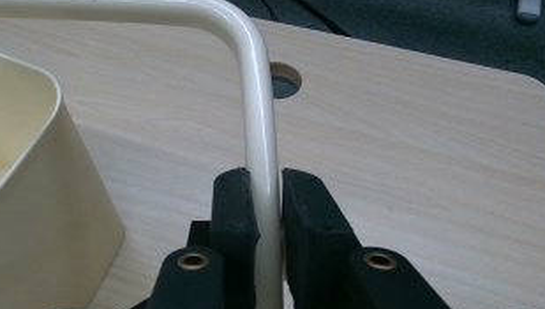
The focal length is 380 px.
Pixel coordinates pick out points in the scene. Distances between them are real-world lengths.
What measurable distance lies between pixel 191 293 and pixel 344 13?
60.29 inches

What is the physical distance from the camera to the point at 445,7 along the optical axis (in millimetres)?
1515

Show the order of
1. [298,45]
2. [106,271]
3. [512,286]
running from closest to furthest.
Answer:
[106,271] → [512,286] → [298,45]

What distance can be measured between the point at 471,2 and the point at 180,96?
1.530 m

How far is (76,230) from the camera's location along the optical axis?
0.662 feet

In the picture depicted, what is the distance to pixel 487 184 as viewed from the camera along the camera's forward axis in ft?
1.066

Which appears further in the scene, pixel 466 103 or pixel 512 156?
pixel 466 103

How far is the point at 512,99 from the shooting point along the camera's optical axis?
38.1cm

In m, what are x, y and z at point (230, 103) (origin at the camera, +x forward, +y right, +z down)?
(0.356, -0.040, -0.047)

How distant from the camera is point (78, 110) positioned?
0.339 m

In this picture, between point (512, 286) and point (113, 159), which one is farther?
point (113, 159)

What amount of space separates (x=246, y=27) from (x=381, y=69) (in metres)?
0.299

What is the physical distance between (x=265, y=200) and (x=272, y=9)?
1.466 meters

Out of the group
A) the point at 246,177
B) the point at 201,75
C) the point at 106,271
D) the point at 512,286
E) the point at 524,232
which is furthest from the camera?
the point at 201,75

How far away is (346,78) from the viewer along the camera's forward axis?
0.384m

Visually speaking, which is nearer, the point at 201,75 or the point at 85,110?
the point at 85,110

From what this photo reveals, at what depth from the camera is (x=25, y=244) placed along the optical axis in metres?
0.161

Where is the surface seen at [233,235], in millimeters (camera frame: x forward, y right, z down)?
(75, -8, 16)

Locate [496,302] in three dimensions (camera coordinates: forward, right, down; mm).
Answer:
(271, 151, 101)

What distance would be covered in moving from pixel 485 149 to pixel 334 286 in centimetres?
31.7

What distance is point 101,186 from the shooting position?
225mm

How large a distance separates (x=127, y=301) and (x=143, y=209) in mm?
71

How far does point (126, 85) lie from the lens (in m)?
0.361
